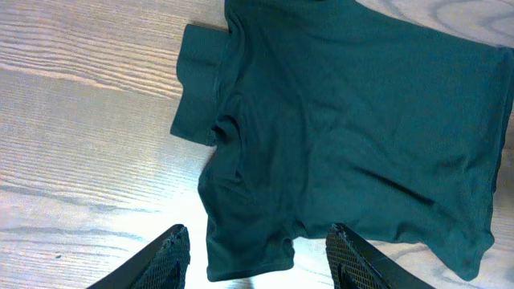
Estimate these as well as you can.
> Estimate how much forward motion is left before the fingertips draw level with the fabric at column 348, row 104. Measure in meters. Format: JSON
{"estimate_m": 0.37}
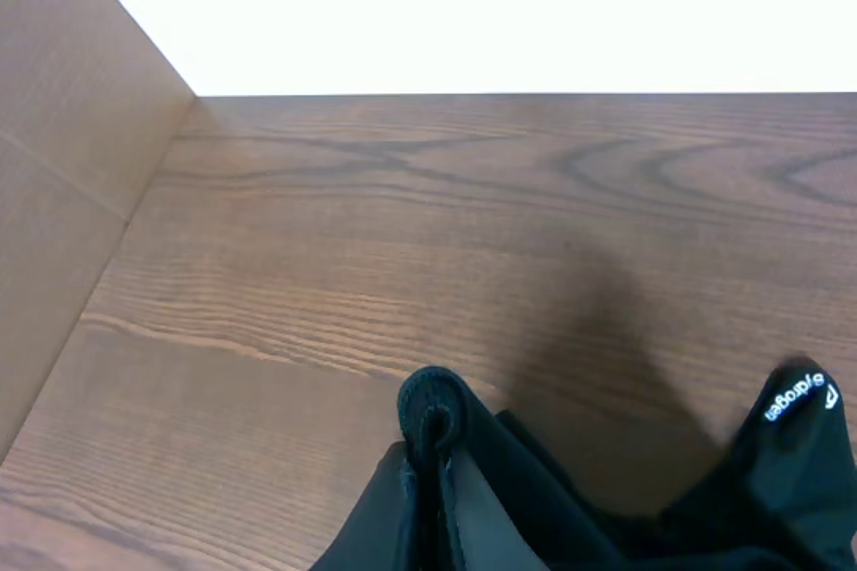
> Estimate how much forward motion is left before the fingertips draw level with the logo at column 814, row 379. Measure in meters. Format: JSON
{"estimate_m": 0.24}
